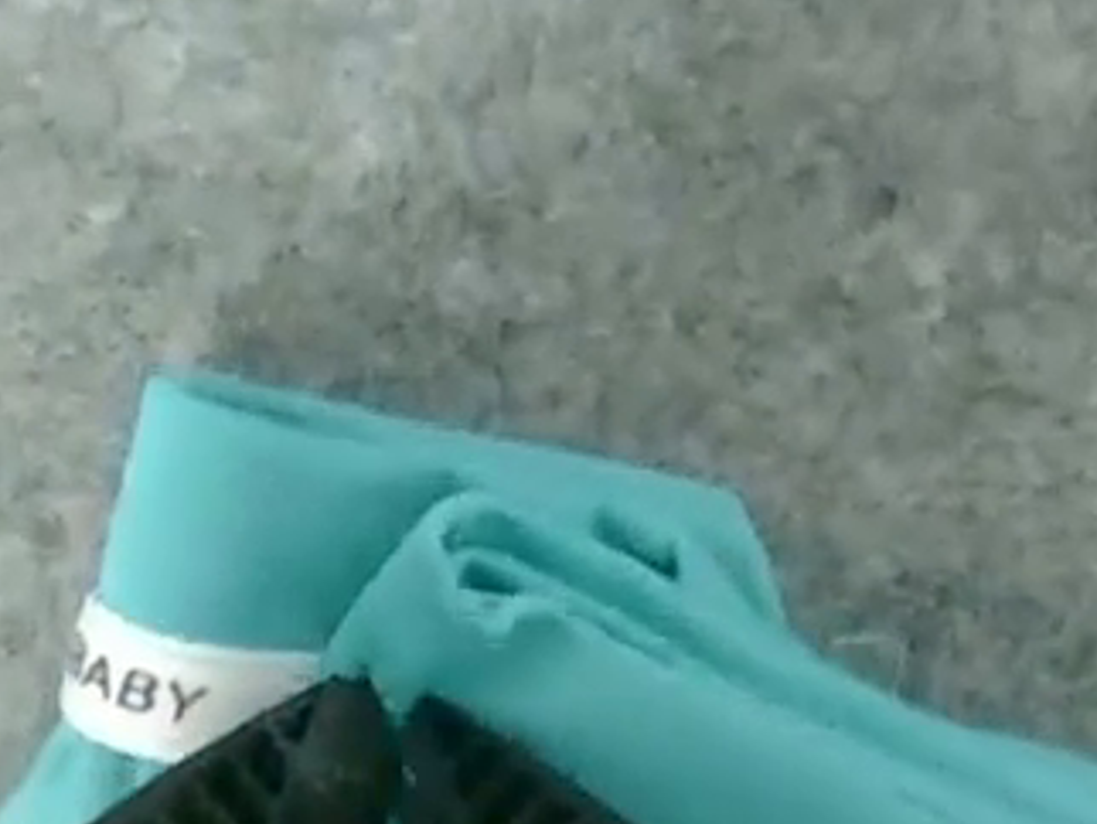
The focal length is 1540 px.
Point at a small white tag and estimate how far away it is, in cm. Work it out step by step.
Location: (158, 699)
Edges: (65, 664), (260, 714)
Span in pixels = √((260 - 65)² + (714 - 664)²) = 201 px
Real span ≈ 1.7 cm
Distance from the camera = focal length × real span / span in pixels = 1540 × 1.7 / 201 = 13.0 cm
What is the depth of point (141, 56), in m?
0.128
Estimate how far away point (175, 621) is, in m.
0.130
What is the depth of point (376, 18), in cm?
12.9
